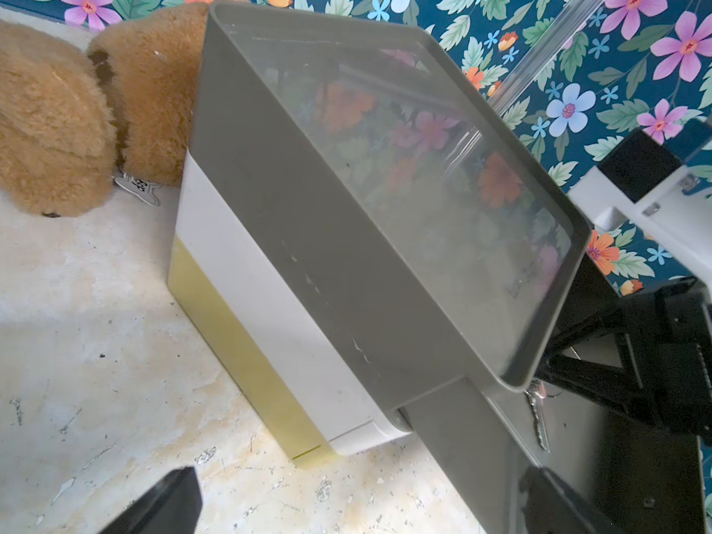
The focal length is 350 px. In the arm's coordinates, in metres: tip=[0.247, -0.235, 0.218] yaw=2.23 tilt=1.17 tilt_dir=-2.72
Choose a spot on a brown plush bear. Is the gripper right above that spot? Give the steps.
Brown plush bear: at (10, 118)
Going straight down, the gripper lands at: (217, 533)
Gap right in the image ≈ -0.185 m
Gap up in the image ≈ 0.184 m
Image right, in the arm's axes = (cos(yaw), sin(yaw)) = (cos(2.23), sin(2.23)) = (-0.612, 0.790)
Image up, in the arm's axes = (-sin(yaw), cos(yaw)) = (-0.790, -0.612)
Move = gap right × image right + gap up × image up = -0.185 × (-0.612, 0.790) + 0.184 × (-0.790, -0.612) = (-0.032, -0.259) m
Target = tip + move = (0.247, -0.235) + (-0.032, -0.259) = (0.215, -0.494) m
Distance to move = √((-0.032)² + (-0.259)²) = 0.261 m
Lined up (within 0.02 m)? 0.261 ≥ 0.02, so no
